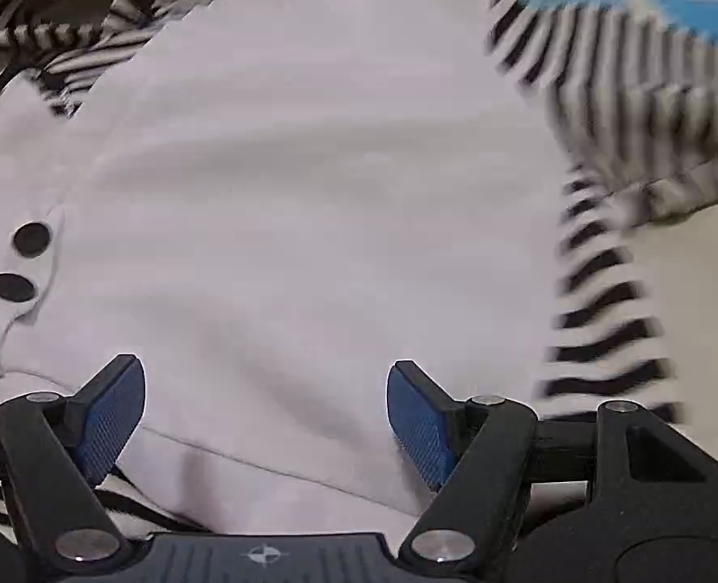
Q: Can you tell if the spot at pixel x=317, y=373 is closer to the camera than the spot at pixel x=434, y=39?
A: yes
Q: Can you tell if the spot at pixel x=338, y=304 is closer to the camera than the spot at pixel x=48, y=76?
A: yes
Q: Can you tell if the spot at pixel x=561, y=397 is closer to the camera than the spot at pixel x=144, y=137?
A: yes
